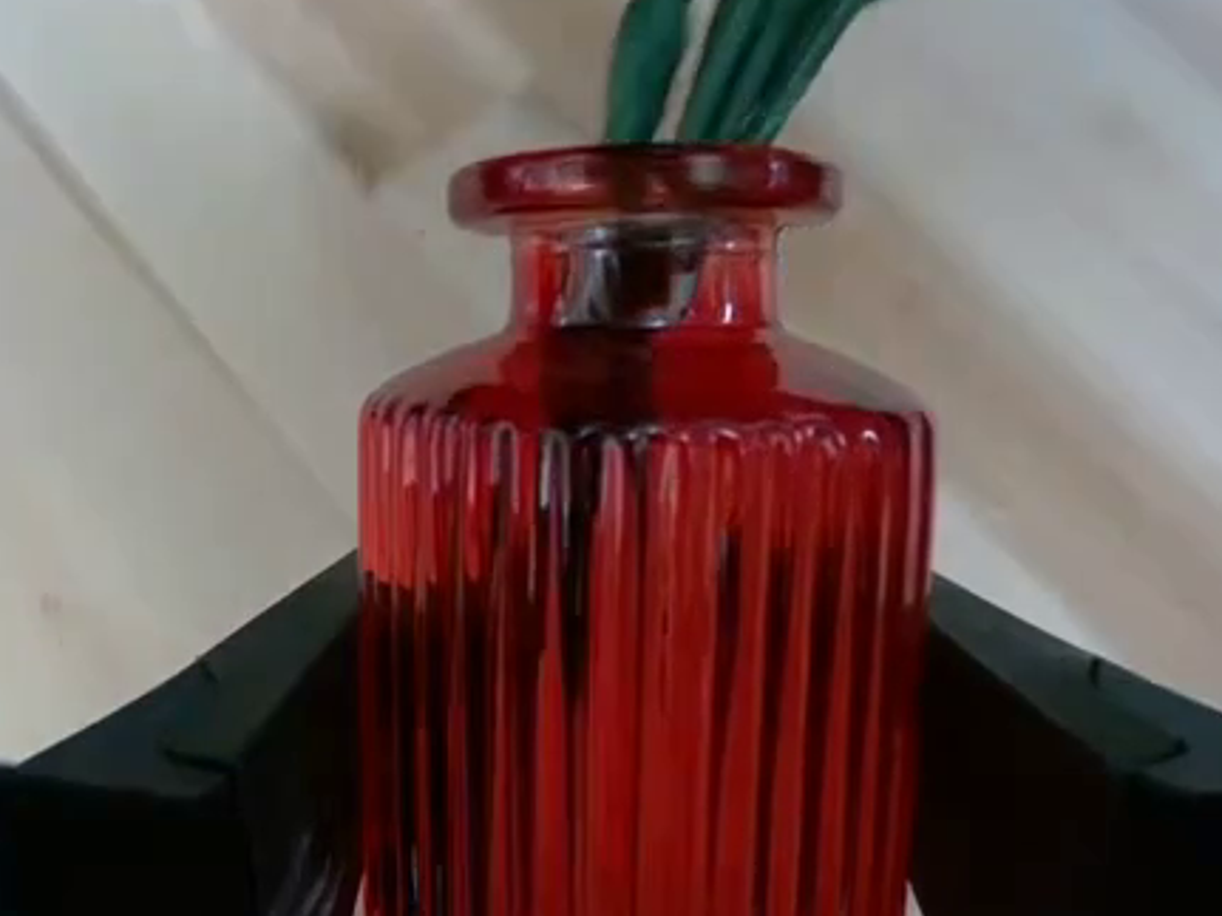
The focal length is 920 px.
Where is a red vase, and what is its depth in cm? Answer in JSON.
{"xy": [645, 475], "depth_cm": 6.6}
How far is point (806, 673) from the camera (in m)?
0.069
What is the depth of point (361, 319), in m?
0.182
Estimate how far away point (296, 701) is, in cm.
6.7
